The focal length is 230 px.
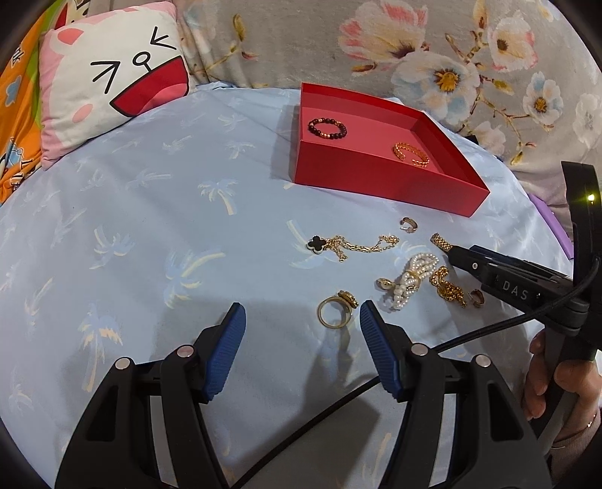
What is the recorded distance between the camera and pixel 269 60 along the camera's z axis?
39.6 cm

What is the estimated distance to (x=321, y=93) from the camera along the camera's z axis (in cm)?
34.4

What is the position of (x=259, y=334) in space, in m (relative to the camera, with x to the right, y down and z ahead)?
(-0.024, 0.051, 0.122)

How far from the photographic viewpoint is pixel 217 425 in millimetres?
83

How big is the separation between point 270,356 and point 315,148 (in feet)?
0.548

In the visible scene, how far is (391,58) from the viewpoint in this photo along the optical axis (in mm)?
352

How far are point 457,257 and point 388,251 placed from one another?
0.068 meters

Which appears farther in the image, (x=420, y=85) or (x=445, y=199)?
(x=420, y=85)

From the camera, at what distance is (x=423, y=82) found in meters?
0.381

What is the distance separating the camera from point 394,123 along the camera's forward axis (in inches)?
14.95

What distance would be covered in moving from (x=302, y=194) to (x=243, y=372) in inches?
6.28

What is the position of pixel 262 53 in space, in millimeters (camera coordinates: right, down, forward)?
(-88, -425, 380)

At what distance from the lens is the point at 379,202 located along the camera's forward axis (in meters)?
0.226

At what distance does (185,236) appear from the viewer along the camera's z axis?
0.519ft

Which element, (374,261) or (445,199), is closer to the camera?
(374,261)

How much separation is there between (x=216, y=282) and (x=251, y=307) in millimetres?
28
